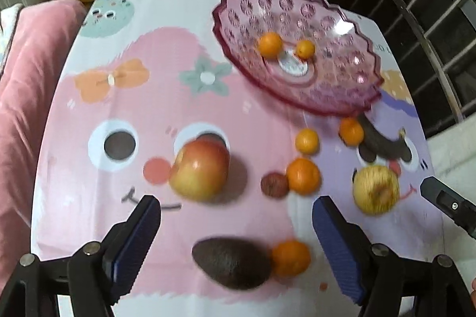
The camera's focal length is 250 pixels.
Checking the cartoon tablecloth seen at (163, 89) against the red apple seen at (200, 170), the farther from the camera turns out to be the cartoon tablecloth.
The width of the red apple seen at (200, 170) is 55 mm.
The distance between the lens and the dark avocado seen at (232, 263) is 209 mm.
